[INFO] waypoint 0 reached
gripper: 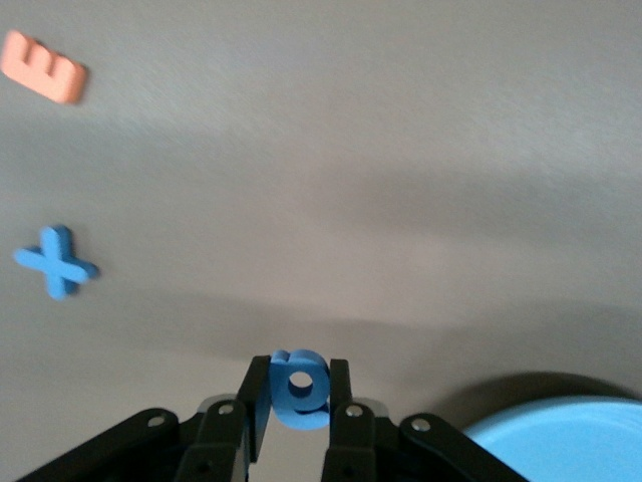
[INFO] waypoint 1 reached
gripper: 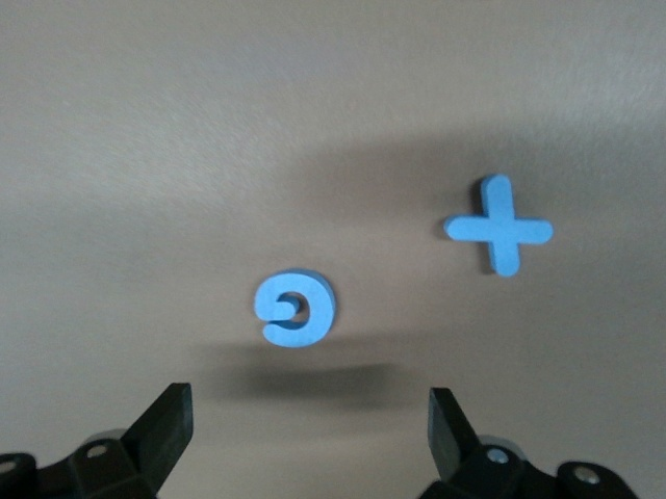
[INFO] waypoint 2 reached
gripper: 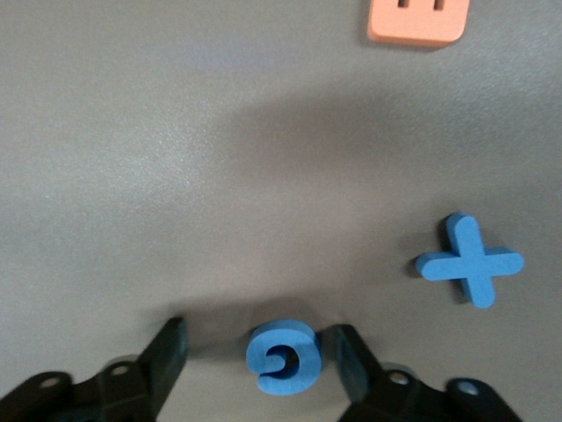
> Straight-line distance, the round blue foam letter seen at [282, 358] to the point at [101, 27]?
5.8in
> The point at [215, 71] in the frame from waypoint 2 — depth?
5.0in
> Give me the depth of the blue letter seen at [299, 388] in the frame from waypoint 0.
6.1in
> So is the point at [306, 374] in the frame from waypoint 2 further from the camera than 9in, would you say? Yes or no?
no
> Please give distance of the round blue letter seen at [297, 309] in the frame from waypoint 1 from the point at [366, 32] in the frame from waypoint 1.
4.2in
